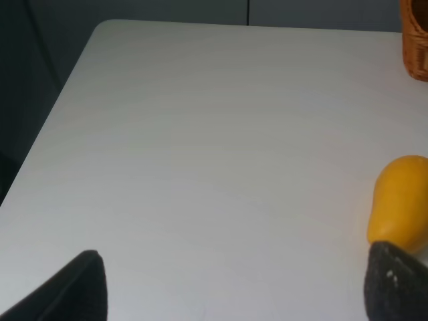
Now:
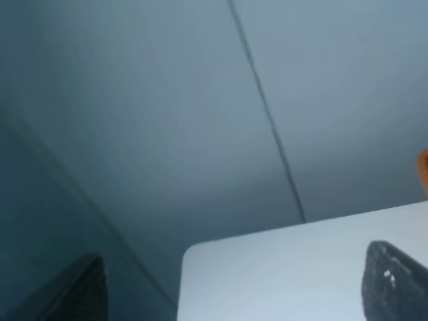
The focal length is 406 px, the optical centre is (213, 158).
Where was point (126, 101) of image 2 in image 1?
out of view
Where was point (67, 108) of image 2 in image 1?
out of view
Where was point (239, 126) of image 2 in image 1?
out of view
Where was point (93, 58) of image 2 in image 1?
out of view
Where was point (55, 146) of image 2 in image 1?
out of view
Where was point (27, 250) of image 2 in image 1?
out of view
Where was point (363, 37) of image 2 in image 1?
out of view
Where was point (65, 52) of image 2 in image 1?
out of view
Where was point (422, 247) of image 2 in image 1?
[384, 63]
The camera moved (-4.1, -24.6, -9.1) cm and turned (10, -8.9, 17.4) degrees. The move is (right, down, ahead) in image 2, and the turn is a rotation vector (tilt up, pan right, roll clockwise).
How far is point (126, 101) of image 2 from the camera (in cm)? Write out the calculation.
Same point in image 1: out of view, so can't triangulate
Depth by eye ≈ 70.0 cm
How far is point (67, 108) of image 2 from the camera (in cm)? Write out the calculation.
Same point in image 1: out of view, so can't triangulate
Depth by eye ≈ 71.0 cm
